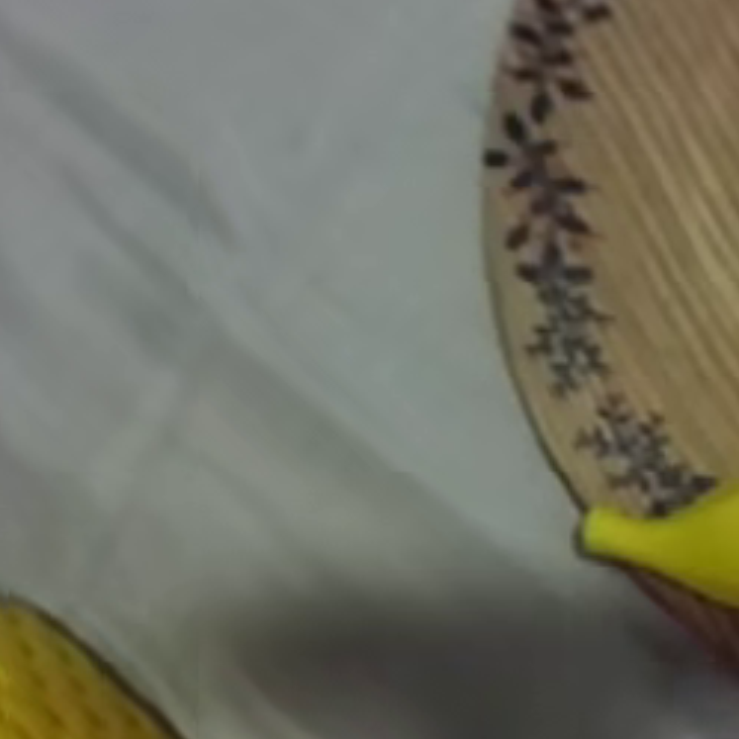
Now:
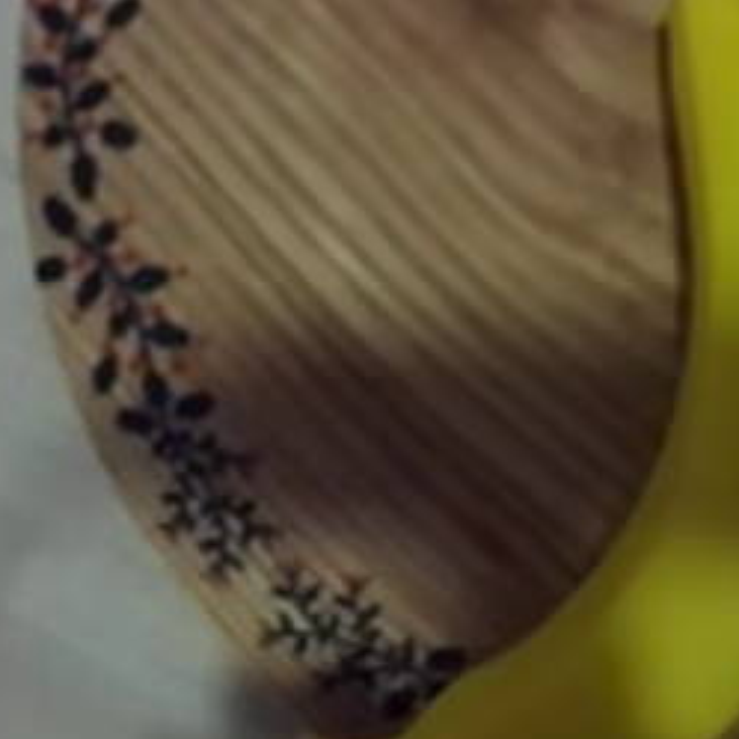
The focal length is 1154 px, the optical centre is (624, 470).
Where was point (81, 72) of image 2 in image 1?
[556, 42]
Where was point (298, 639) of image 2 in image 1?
[603, 447]
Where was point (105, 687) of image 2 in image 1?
[418, 469]
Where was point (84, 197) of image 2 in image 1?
[536, 121]
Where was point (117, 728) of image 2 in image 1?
[415, 503]
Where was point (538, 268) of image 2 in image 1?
out of view
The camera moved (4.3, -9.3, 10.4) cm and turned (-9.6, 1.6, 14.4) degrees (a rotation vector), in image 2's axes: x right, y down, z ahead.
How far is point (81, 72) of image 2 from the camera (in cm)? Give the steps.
Match in image 1: (556, 42)
Lens distortion: too large to triangulate
Depth ≈ 21.0 cm
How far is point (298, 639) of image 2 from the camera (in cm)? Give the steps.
Match in image 1: (603, 447)
Lens distortion: too large to triangulate
Depth ≈ 23.1 cm
